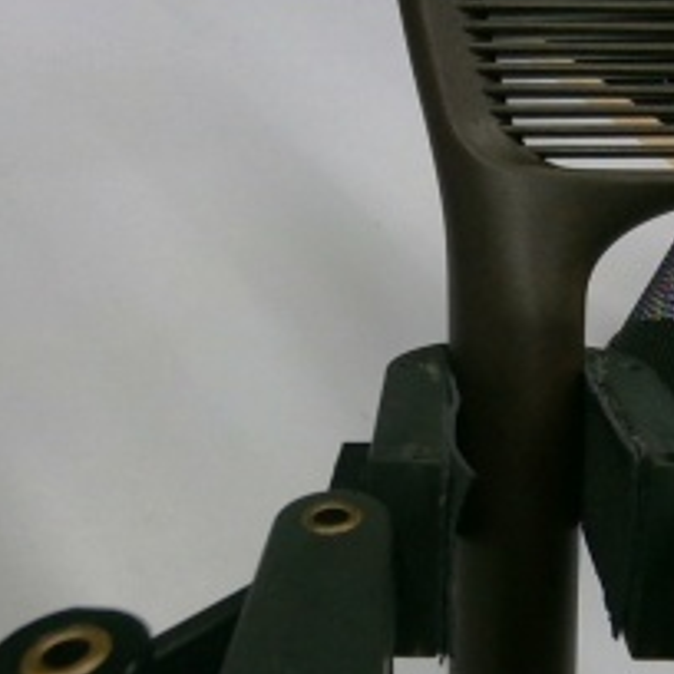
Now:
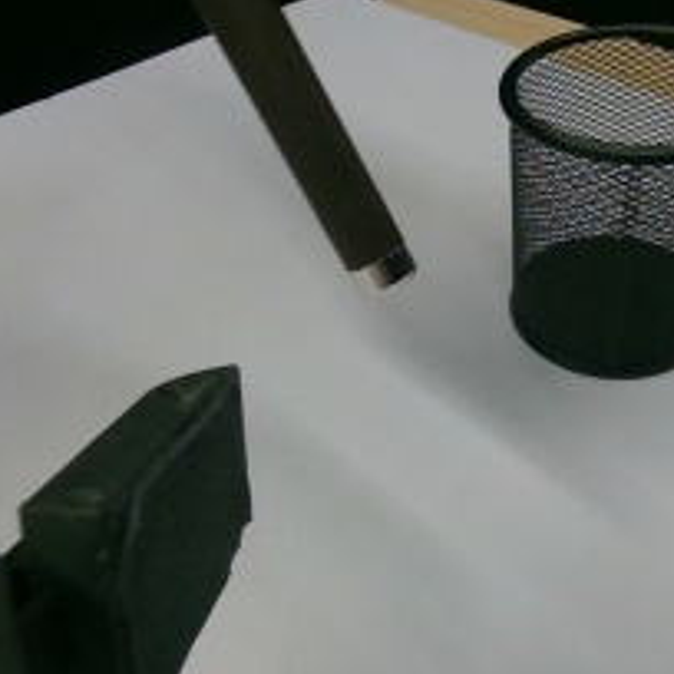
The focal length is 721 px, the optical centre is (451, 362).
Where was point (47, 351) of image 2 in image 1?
[94, 262]
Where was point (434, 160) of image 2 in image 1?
hidden
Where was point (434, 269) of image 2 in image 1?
hidden
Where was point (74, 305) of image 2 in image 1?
[129, 218]
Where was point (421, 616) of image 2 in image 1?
out of view
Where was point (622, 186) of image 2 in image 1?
out of view
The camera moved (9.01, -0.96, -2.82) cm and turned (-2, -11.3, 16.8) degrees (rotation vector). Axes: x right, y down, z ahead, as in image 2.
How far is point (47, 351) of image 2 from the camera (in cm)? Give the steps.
Same point in image 1: (94, 262)
Lens distortion: small
Without the rotation = (94, 262) rotated by (2, 11.3, -16.8) degrees = (239, 325)
Shift in x = 239 - 47 = 192 px
Pixels from centre = 239 - 451 = -212 px
Depth = (focal length × move right - pixels from centre × move ahead) / shift = (721 × 9.01 - (-212) × (-2.82)) / 192 = (6496.21 - 597.84) / 192 = 5898.37 / 192 = 30.7 cm
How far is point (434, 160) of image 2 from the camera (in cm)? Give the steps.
Same point in image 1: hidden, so can't triangulate
Estimated depth ≈ 39.1 cm
